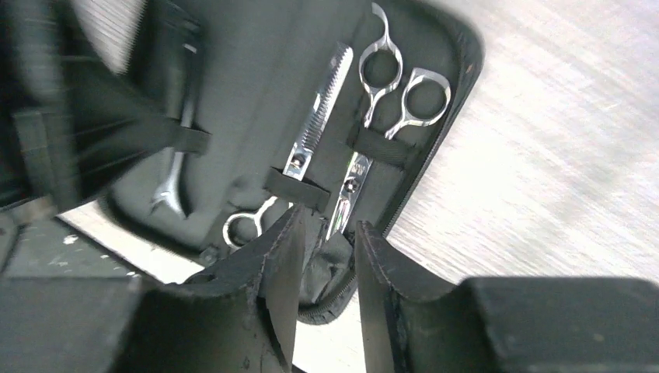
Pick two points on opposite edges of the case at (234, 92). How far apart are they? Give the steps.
Real size ≈ 19.7 cm
Edge pixels: (135, 41), (414, 187)
Size in the image = √((414 − 135)² + (187 − 41)²) = 315 px
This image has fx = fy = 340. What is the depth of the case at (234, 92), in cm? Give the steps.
Depth = focal length × real size ÷ size in the image = 340 × 19.7 ÷ 315 = 21.3 cm
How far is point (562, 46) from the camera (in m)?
0.184
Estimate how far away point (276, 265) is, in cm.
9.3
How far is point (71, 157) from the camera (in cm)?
13.7
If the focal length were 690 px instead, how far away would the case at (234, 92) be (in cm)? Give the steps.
Depth = focal length × real size ÷ size in the image = 690 × 19.7 ÷ 315 = 43.2 cm
